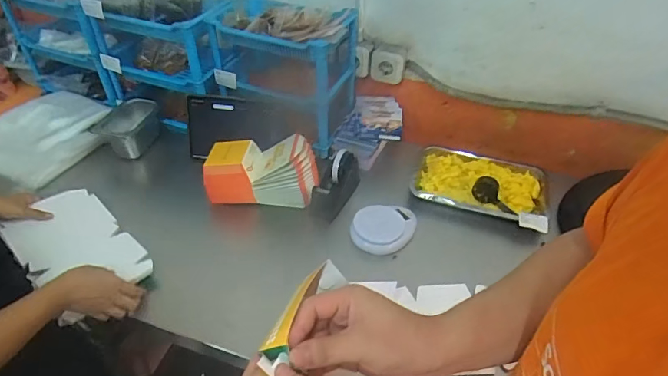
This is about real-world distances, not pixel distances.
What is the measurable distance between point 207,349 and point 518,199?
72.7 centimetres

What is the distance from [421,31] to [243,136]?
518 mm

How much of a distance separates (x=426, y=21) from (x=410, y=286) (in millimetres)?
638

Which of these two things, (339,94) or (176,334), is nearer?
(176,334)

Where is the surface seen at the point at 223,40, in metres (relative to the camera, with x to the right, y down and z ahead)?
(-0.265, -0.353, 1.054)

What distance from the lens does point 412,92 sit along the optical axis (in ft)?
3.744

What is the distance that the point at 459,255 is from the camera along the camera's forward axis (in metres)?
0.888

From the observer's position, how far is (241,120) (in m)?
1.109

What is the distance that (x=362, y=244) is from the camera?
919 millimetres

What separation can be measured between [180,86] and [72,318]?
0.614 metres

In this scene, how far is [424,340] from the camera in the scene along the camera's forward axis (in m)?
0.372

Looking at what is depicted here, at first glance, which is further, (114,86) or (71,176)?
(114,86)

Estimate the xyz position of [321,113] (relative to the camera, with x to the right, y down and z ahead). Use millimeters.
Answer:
(-33, -194, 1153)

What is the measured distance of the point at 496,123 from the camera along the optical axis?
1.105 metres

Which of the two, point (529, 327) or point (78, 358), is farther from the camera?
point (78, 358)

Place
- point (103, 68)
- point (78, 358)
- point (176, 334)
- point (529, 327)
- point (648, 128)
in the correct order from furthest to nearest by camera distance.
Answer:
point (103, 68) > point (648, 128) > point (78, 358) > point (176, 334) > point (529, 327)

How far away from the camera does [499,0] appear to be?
3.131ft

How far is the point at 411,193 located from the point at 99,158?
768 millimetres

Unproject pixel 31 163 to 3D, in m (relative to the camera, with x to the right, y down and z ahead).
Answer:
(-0.720, -0.057, 1.048)

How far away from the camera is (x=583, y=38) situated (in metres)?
0.916

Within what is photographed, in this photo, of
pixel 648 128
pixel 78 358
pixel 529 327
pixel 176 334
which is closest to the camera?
pixel 529 327

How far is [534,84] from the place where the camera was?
101.4cm

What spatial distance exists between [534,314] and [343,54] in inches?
34.07
